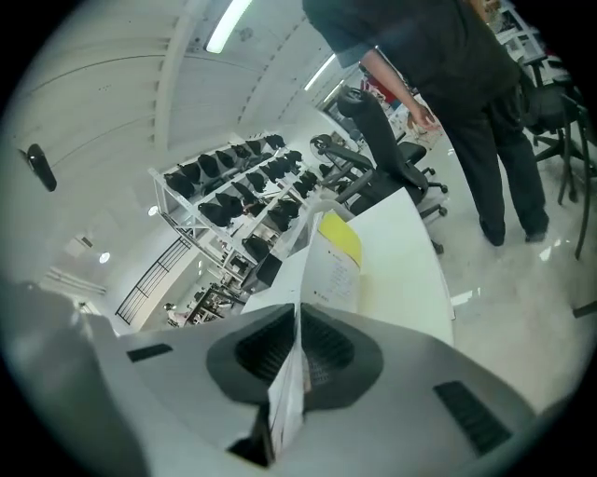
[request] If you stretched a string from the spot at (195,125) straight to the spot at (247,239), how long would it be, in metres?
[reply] 2.250 m.
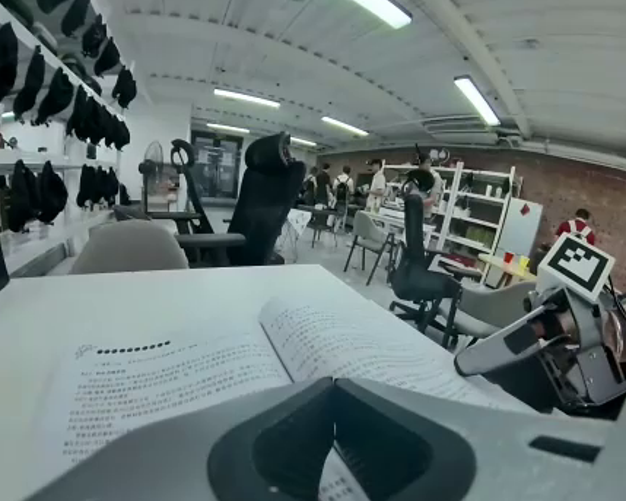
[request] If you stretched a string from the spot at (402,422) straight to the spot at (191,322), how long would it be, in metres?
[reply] 0.212 m.
